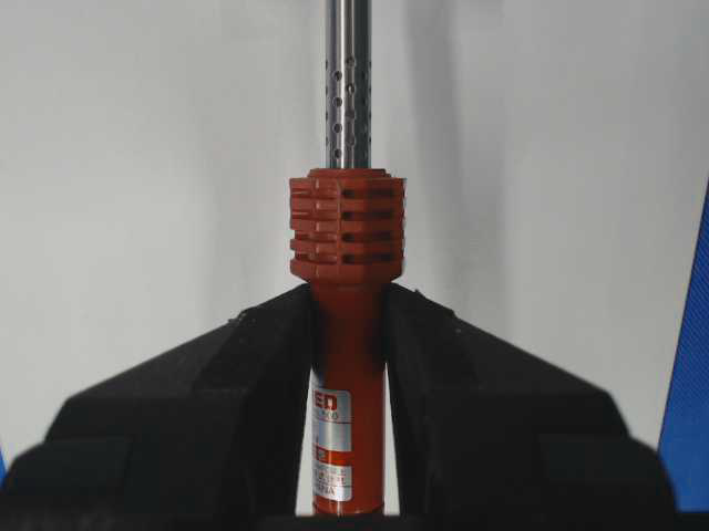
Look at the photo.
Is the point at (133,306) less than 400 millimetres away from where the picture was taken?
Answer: Yes.
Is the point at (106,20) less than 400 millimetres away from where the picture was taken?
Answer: Yes.
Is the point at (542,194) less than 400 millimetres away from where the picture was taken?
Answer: Yes.
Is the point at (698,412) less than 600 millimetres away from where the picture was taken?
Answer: Yes.
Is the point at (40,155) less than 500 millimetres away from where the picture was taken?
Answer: Yes.
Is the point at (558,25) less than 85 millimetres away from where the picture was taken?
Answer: No.
